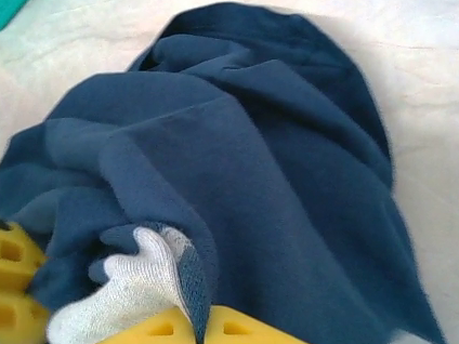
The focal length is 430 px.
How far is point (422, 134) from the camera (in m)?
0.24
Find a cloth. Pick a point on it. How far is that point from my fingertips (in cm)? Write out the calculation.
Where the fingertips would meet: at (199, 331), depth ≈ 9.3 cm
Cloth: at (298, 240), depth ≈ 17.8 cm
Ahead = object depth - fingertip depth = 17.8 - 9.3 = 8.5 cm
Right of the fingertips ≈ 4.3 cm
Down from the fingertips ≈ -0.6 cm
Straight-line distance = sqrt(ahead^2 + right^2 + down^2) = sqrt(8.5^2 + 4.3^2 + (-0.6)^2) = 9.5 cm
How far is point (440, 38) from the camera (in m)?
0.26
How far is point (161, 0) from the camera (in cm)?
39.6
